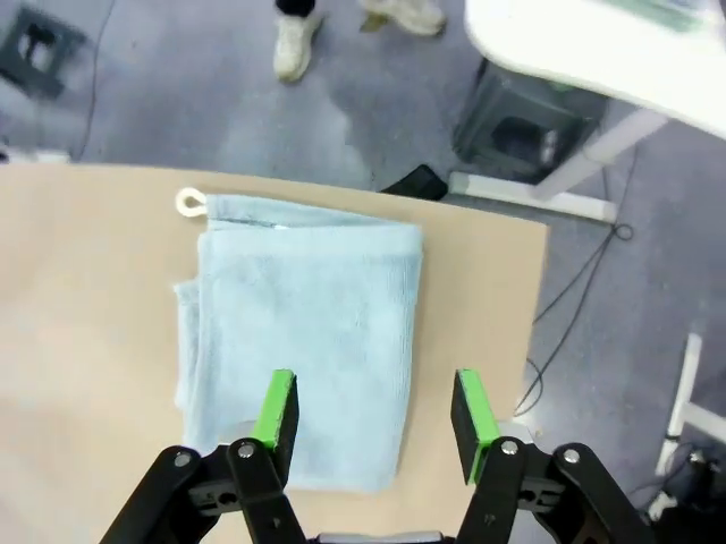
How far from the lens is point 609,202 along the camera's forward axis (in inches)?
42.77

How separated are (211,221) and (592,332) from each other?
116.0cm

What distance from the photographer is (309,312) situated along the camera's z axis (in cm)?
28.0

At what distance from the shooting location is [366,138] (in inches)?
46.50

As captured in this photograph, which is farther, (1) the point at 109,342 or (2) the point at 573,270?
(2) the point at 573,270

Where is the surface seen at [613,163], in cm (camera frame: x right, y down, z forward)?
(78.0, -37.2, 109.6)

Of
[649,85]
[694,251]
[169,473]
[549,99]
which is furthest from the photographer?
[694,251]

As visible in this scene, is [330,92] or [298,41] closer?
[298,41]

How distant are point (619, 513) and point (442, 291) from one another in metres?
0.22

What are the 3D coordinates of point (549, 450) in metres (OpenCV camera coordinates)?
(0.573, 0.526, 1.118)

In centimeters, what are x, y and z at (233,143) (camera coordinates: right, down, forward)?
(-42.6, -44.7, 123.2)

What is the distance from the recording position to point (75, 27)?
135.9 centimetres

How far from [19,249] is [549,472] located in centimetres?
49.9

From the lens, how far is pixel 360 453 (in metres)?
0.27

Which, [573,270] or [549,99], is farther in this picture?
[573,270]

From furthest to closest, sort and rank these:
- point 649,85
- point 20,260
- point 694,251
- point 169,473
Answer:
point 694,251 → point 20,260 → point 649,85 → point 169,473

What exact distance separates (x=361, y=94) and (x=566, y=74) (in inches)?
39.75

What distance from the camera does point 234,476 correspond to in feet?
0.30

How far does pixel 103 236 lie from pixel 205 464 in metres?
0.31

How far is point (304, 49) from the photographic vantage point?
3.724 feet

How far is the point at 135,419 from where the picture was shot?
0.32 metres

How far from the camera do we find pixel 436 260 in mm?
289

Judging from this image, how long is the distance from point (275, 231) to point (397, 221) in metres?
0.09
